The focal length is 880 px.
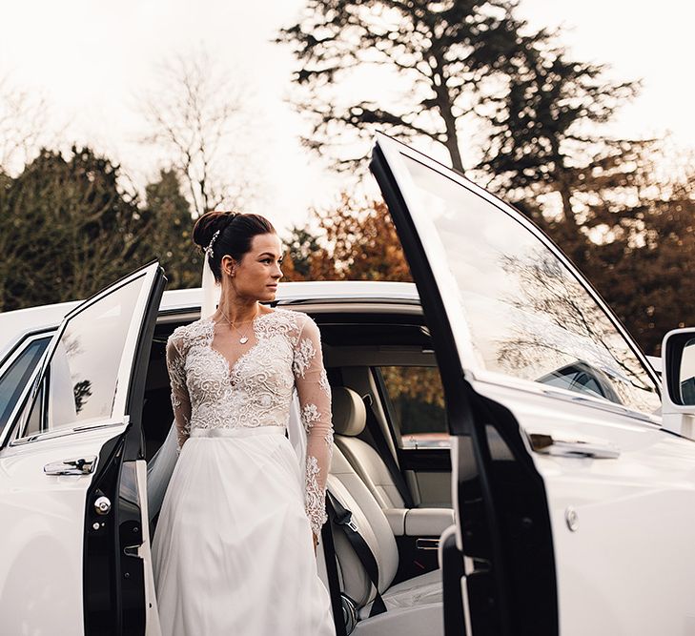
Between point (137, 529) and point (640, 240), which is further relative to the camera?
point (640, 240)

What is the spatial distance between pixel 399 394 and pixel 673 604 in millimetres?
20474

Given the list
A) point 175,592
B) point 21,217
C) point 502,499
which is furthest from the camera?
point 21,217

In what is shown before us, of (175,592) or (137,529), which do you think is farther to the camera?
(175,592)

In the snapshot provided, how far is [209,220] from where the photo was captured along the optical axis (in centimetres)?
372

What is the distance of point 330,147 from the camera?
66.1 feet

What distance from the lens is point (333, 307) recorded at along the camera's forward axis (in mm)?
3635

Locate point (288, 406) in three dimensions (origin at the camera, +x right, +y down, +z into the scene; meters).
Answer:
(-0.23, 0.34, 3.39)

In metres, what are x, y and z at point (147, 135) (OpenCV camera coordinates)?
(-5.18, -4.71, 22.86)

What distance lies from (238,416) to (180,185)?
2029 cm

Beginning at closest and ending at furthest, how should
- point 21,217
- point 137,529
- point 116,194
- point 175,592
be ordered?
point 137,529, point 175,592, point 21,217, point 116,194

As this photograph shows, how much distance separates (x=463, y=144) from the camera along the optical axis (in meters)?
19.9

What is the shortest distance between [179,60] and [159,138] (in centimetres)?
225

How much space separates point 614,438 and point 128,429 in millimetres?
1412

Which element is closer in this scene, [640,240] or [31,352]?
[31,352]

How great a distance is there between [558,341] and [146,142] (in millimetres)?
21825

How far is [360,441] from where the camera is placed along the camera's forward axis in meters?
4.88

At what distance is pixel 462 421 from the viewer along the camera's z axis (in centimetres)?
185

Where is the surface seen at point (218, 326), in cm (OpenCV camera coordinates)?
(-51, 3, 353)

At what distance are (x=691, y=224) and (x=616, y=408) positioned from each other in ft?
57.4

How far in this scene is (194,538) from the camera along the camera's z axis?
3143 millimetres

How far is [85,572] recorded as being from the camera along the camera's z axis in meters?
2.50

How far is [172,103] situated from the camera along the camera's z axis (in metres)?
23.2
